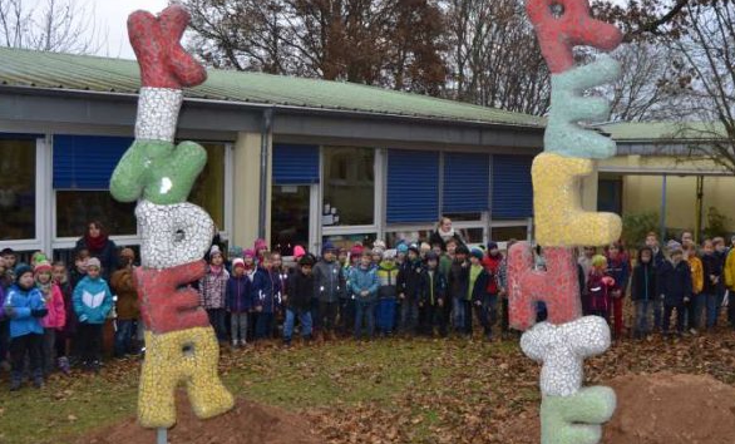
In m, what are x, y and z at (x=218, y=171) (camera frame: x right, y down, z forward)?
(-2.74, -0.94, 15.78)

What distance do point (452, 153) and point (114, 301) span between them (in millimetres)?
9574

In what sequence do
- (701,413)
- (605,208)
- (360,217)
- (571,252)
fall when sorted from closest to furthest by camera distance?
(571,252) < (701,413) < (360,217) < (605,208)

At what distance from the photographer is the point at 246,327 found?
1342 centimetres

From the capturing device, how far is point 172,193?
6.81 meters

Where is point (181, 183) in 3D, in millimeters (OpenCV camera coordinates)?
(-1487, -305, 6835)

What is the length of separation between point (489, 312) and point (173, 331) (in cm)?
873

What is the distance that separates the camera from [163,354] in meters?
6.73

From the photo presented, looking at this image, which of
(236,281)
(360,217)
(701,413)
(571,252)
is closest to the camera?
(571,252)

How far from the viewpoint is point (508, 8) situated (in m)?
36.0

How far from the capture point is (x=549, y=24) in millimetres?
6480

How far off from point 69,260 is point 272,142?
4.33 metres

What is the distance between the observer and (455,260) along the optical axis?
14.4 m

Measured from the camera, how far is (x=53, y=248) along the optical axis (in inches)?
535

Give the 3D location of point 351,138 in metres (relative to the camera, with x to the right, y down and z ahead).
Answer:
(-0.32, -1.68, 17.34)

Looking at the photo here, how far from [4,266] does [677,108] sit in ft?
86.8

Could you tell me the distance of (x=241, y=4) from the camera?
34.1m

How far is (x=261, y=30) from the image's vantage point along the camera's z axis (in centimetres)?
3412

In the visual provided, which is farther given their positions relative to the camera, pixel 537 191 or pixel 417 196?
pixel 417 196

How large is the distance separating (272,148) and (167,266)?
9.45 meters

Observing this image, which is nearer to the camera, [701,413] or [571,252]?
[571,252]

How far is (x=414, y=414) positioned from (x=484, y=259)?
5441 millimetres

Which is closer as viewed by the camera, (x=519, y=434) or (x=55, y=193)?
(x=519, y=434)
